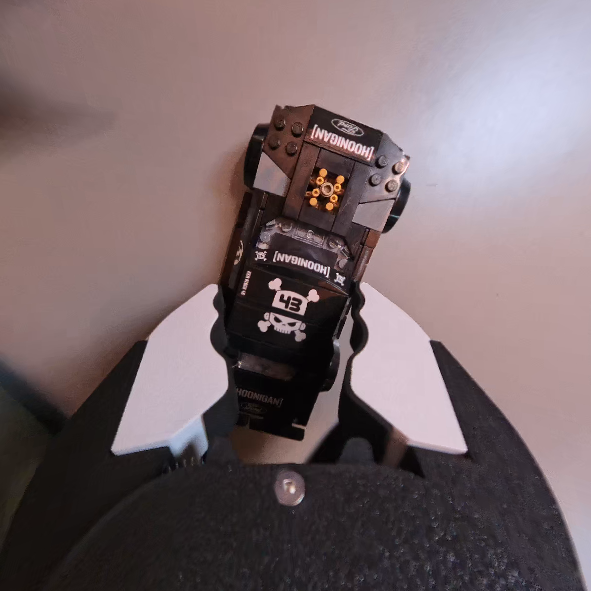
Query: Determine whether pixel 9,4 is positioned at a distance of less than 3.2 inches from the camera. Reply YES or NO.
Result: NO
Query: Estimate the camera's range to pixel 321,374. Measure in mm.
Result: 132 millimetres
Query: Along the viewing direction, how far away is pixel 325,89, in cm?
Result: 14.1 centimetres
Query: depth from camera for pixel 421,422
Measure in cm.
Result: 6.4 centimetres
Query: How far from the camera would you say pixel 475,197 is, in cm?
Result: 15.6 centimetres
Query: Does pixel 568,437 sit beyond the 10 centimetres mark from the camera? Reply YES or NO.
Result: YES
